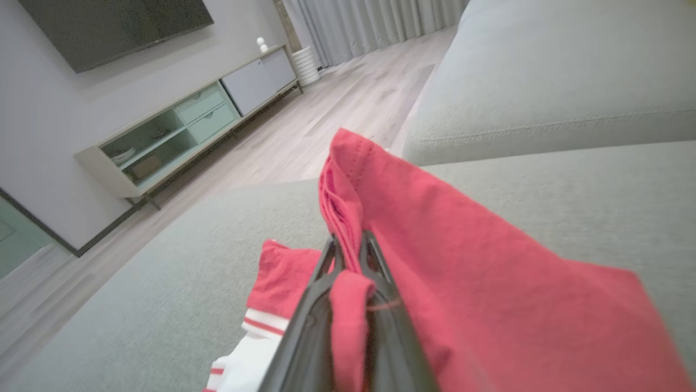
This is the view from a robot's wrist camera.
Pixel <263, 221>: more than 620 millimeters from the lens or not? Yes or no?
no
Pixel <520, 86>: more than 240 millimeters from the lens or not? Yes or no?
yes
Pixel <608, 229>: more than 100 millimeters from the lens or not? Yes or no?
yes
Pixel <604, 131>: more than 200 millimeters from the lens or not? Yes or no?
yes
Pixel <248, 347>: more than 240 millimeters from the lens or not? Yes or no?
no
Pixel <483, 110>: more than 1100 millimeters from the lens or not? Yes or no?
no
What's the range from the camera to pixel <106, 34> (millimetres)? Number only.
1624
